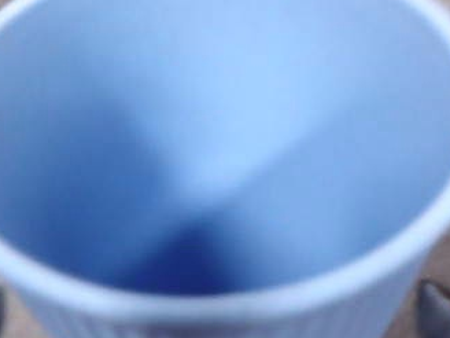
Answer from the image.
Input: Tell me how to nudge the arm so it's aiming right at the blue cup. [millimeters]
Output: 0 mm to the right, then 26 mm up
